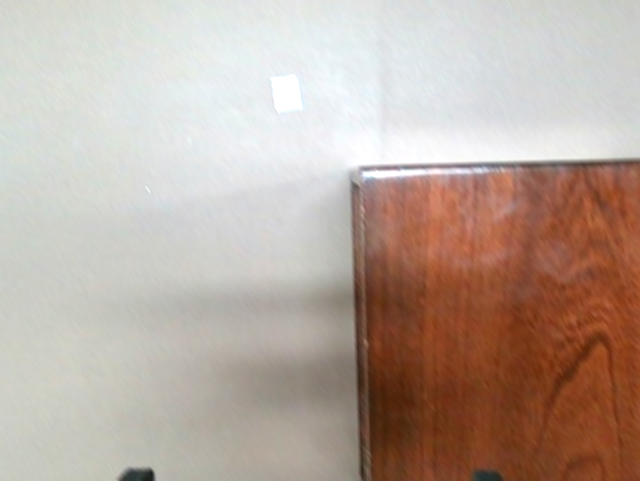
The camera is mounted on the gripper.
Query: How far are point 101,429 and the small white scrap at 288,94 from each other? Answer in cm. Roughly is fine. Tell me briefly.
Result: I get 40 centimetres.
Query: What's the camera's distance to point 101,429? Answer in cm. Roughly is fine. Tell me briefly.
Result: Looks like 57 centimetres.
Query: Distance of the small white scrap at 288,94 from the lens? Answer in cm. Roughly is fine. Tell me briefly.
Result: I'd say 53 centimetres.
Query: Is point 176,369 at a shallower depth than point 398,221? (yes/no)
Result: No.
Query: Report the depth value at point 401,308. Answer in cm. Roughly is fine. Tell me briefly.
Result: 34 centimetres, roughly.
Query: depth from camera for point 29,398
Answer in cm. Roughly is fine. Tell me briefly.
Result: That's 57 centimetres.
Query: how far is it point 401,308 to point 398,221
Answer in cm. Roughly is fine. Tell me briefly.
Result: About 6 centimetres.
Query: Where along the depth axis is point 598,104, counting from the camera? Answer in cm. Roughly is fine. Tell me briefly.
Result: Looks like 53 centimetres.
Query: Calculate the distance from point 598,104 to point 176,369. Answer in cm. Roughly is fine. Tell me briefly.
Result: Estimated: 51 centimetres.
